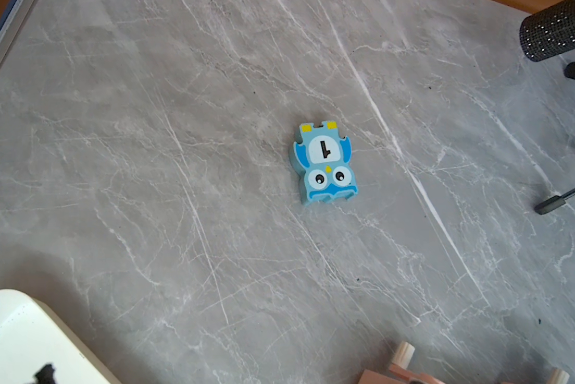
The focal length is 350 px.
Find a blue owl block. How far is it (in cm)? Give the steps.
Position in the image: (320, 152)
Edges: (316, 126), (328, 201)
Apparent size = sqrt((328 - 316)**2 + (201 - 126)**2) = 76 px
Real size ~ 6.6 cm
Distance = focal length * real size / apparent size = 350 * 6.6 / 76 = 30.4 cm
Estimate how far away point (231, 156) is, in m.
0.330
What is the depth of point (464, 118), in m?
0.363
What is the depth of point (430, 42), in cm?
38.3
